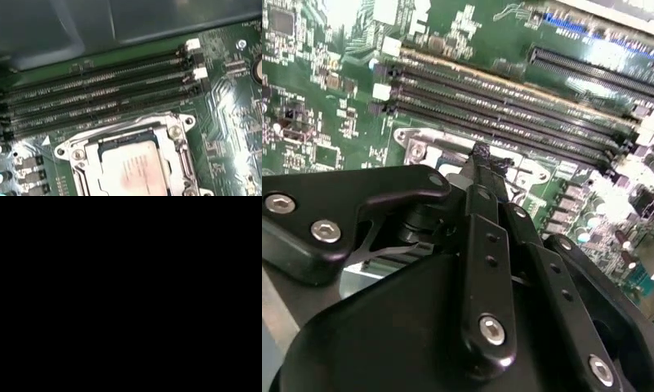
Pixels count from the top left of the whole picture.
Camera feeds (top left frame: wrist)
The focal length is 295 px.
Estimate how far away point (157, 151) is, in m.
0.20
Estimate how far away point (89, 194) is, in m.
0.20
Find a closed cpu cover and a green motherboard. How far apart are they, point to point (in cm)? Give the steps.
Closed cpu cover: at (181, 158), depth ≈ 20.7 cm
Green motherboard: at (255, 148), depth ≈ 21.5 cm
Difference across the image ≈ 5.6 cm
Depth difference = 21.5 − 20.7 = 0.8 cm
Total distance = √(difference across the image² + depth difference²) = √(5.6² + 0.8²) = 5.7 cm
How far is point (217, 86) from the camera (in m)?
0.21
